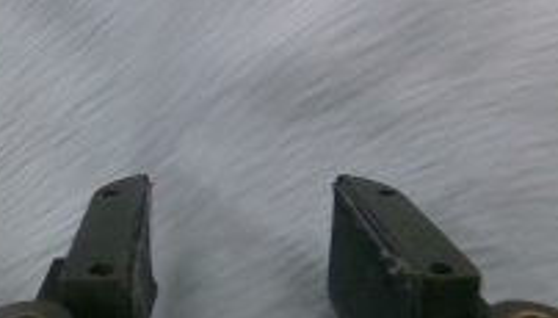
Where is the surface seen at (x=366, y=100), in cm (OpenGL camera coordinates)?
(2.3, 1.5, -16.9)

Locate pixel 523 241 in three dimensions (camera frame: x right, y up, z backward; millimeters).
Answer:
(55, -19, -145)

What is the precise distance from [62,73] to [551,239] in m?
0.14

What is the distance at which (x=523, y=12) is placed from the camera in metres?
0.18

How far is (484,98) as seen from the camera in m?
0.17

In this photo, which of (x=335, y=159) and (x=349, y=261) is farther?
(x=335, y=159)

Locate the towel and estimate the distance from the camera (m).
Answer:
(296, 23), 0.184 m

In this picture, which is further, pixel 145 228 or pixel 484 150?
pixel 484 150

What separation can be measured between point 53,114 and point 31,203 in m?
0.03

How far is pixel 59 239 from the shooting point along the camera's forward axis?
15.2cm

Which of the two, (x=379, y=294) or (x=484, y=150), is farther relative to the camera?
(x=484, y=150)

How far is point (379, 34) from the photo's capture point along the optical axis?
0.18 m

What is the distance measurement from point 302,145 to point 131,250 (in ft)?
0.29

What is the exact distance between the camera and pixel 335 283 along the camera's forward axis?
108 millimetres

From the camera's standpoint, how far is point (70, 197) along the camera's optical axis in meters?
0.16

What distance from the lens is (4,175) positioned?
0.534 feet

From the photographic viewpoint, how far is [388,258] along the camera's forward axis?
0.08 meters

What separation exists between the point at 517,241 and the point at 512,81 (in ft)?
0.15
